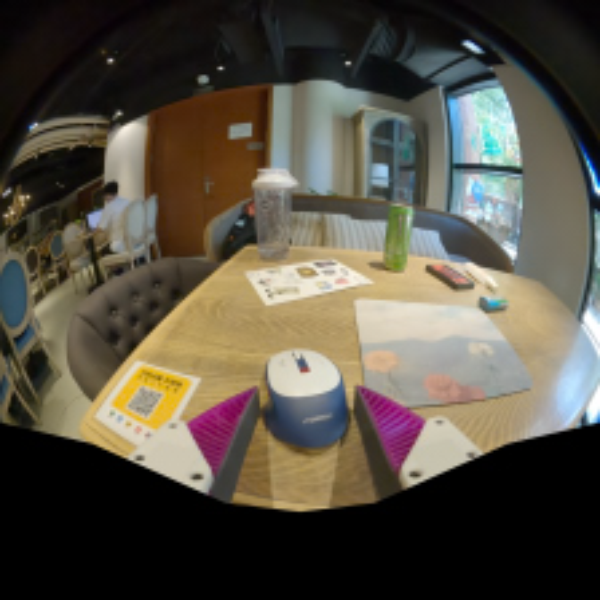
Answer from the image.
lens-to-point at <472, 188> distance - 169cm
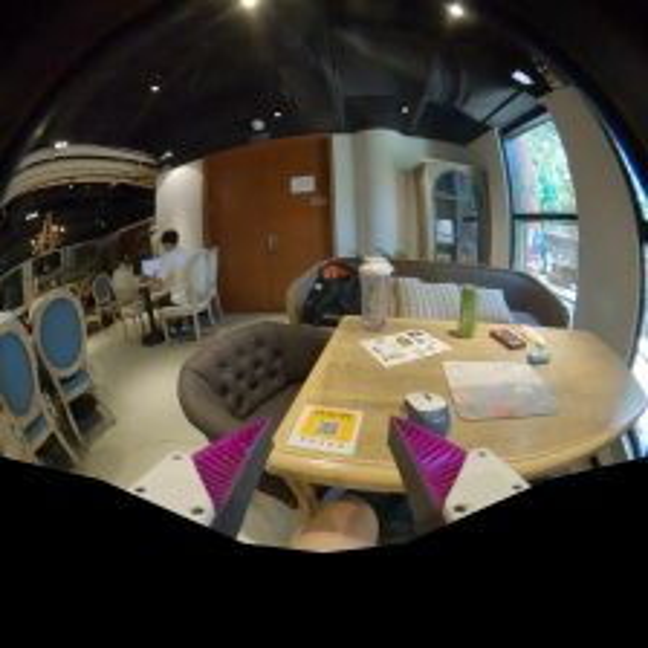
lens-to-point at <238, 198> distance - 317cm
